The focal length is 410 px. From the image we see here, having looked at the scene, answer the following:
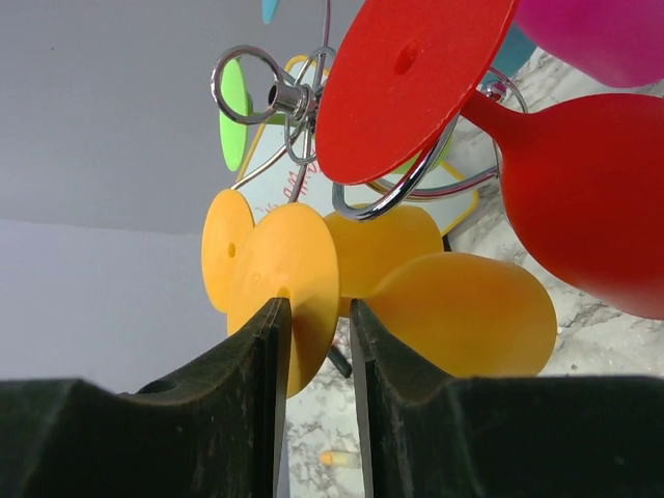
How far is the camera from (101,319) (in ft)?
2.962

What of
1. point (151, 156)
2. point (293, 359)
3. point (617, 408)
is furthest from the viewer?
point (151, 156)

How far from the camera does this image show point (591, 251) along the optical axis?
0.461 feet

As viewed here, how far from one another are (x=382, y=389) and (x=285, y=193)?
21.58 inches

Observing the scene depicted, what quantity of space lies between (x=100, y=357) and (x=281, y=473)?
1.616 feet

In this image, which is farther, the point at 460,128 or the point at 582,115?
the point at 460,128

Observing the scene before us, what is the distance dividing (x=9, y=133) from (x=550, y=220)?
29.85 inches

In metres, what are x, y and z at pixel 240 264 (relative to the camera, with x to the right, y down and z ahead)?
(-0.043, 0.005, 0.185)

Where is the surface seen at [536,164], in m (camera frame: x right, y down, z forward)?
(0.067, -0.029, 0.135)

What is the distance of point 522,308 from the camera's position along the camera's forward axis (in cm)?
20.3

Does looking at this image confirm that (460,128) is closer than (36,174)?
Yes

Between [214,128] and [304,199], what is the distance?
0.217 metres

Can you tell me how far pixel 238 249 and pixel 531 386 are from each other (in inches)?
8.82

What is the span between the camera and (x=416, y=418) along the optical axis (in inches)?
1.78

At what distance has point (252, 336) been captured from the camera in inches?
3.96

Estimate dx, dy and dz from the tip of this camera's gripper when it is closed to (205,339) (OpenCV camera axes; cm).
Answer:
(-31.1, 19.5, 84.4)

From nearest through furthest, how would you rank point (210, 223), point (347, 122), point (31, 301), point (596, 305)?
point (347, 122) < point (210, 223) < point (596, 305) < point (31, 301)

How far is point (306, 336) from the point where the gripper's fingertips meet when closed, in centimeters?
1.4

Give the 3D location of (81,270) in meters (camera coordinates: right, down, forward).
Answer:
(-0.579, 0.042, 0.919)

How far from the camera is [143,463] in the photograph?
4.7 cm

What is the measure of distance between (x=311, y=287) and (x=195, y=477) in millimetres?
83

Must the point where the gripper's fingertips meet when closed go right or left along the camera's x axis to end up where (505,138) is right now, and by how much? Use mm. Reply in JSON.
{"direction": "right", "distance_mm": 61}

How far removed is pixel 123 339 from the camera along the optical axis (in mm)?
908

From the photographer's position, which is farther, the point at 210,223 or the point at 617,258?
the point at 210,223

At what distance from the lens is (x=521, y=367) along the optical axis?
0.204m

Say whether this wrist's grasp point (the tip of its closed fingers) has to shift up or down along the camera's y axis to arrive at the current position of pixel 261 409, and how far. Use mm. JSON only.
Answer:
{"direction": "down", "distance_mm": 19}

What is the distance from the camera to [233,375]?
7.7 centimetres
